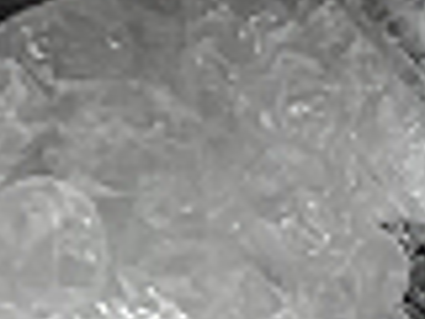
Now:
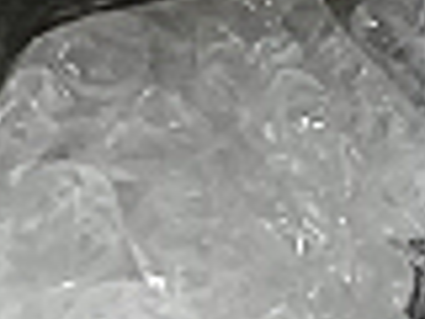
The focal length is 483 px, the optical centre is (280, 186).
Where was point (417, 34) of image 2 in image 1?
[412, 7]
